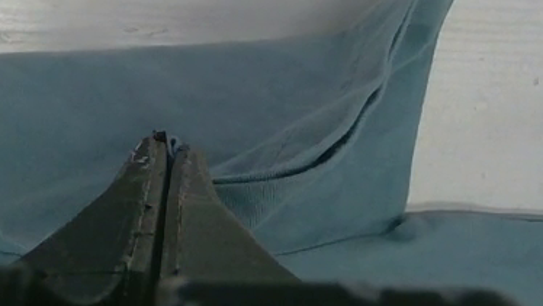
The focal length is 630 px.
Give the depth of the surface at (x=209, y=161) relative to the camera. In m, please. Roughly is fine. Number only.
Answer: 0.23
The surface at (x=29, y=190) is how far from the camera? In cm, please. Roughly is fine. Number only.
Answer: 22
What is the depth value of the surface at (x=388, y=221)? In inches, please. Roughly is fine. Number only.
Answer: 10
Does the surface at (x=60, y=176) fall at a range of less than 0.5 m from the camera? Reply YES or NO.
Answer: YES
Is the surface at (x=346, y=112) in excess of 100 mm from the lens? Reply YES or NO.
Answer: YES
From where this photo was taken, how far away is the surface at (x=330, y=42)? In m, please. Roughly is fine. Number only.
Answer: 0.24
